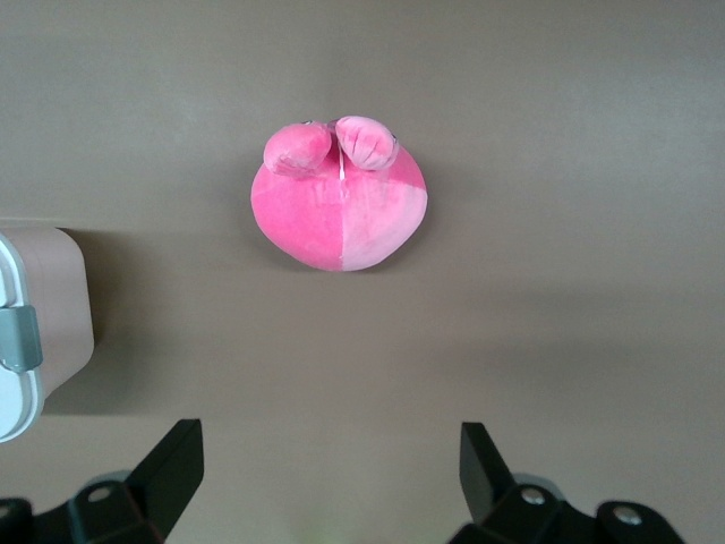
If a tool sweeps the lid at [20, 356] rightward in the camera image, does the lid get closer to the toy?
Yes
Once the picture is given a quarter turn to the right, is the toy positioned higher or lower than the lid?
Lower
